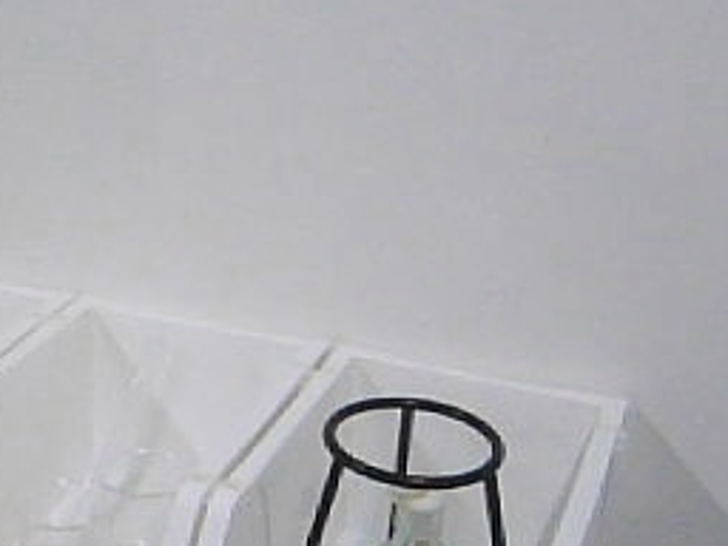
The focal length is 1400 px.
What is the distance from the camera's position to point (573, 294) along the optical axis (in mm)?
735

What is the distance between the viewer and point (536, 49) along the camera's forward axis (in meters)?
0.701

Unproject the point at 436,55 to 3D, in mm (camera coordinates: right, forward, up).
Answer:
(36, 715, 109)

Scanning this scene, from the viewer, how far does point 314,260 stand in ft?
2.532

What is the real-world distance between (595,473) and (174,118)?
293 millimetres

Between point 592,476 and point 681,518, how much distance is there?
4.56 inches

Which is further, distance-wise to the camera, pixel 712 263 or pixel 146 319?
pixel 146 319

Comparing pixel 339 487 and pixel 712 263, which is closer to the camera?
pixel 339 487

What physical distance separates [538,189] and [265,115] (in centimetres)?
14.8

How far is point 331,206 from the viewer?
0.758 m

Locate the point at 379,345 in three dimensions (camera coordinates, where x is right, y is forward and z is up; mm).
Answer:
(8, 778, -40)

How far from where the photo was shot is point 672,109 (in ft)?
2.272

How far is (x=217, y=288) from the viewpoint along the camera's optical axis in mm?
794

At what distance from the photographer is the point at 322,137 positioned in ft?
2.447

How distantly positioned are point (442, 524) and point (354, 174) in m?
0.196

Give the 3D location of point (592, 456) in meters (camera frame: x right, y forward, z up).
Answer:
(0.107, 0.683, -0.087)

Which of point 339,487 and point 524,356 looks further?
point 524,356

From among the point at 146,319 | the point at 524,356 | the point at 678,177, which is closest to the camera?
the point at 678,177

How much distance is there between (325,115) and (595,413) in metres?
0.207

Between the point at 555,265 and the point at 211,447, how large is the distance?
0.743 ft

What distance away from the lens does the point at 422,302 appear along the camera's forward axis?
2.497ft

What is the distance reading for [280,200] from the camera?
766mm

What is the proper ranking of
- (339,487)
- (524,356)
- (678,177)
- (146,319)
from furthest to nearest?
(146,319) → (524,356) → (678,177) → (339,487)
